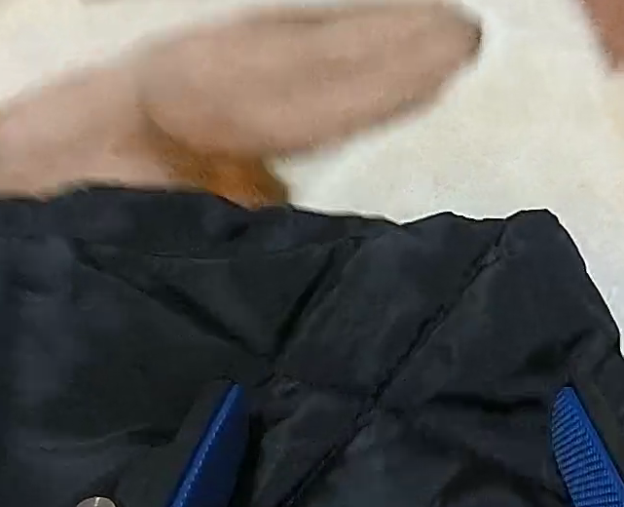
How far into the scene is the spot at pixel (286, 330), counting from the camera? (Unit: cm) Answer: About 13.2cm.
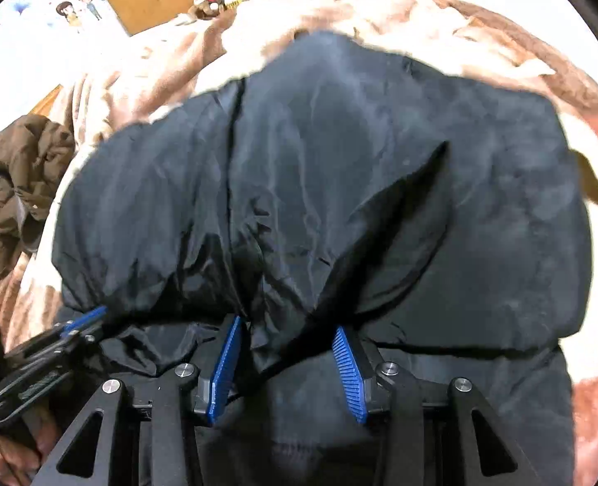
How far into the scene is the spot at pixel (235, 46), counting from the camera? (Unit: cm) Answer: About 38.2cm.
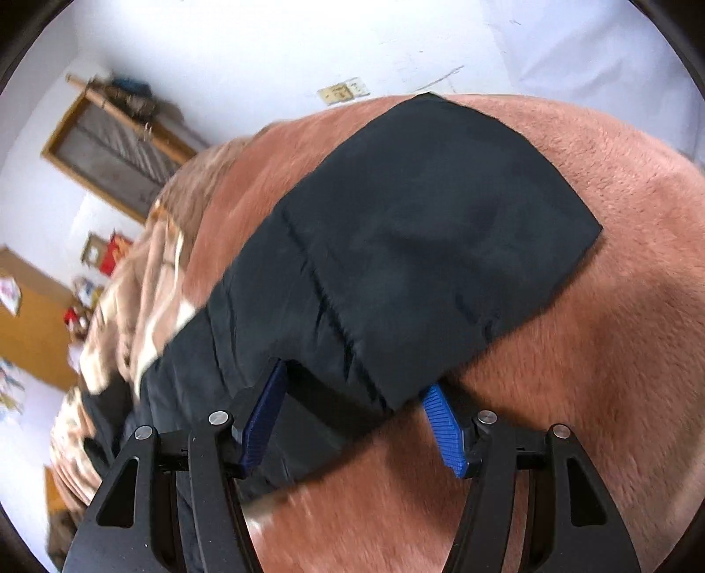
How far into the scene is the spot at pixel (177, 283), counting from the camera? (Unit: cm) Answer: About 37.5cm.
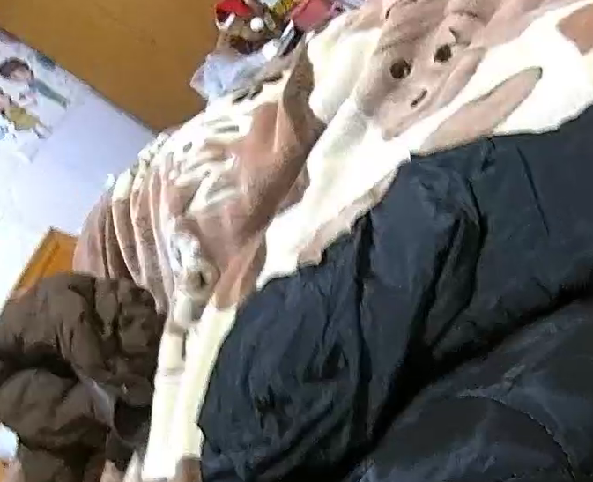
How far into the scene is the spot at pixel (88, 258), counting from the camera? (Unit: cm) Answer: About 136.1cm.
